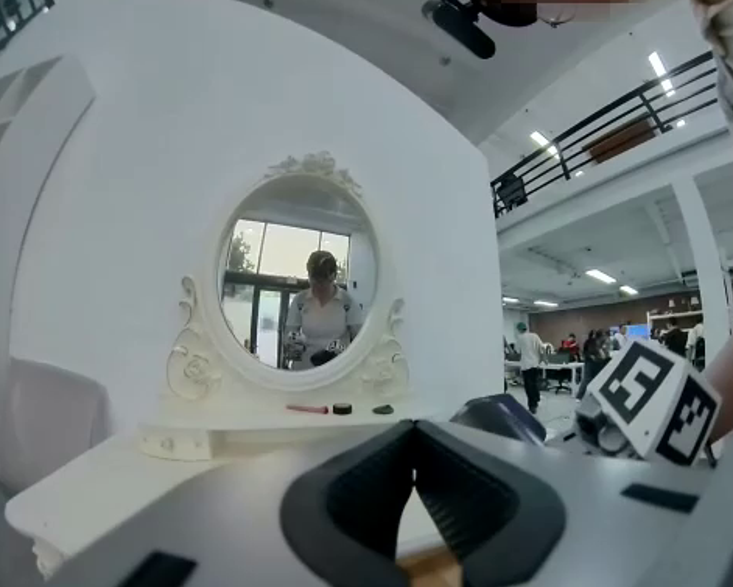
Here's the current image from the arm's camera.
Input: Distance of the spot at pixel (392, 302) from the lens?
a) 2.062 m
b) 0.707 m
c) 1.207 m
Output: b
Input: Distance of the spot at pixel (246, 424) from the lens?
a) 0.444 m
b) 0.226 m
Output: a
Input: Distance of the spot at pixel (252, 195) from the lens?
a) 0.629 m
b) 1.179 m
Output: a
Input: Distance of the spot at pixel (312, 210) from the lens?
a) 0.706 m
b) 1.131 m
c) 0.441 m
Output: a
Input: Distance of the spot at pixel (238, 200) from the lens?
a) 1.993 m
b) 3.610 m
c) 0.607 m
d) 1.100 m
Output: c
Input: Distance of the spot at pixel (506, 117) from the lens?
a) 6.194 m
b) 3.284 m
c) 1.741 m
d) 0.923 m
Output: b
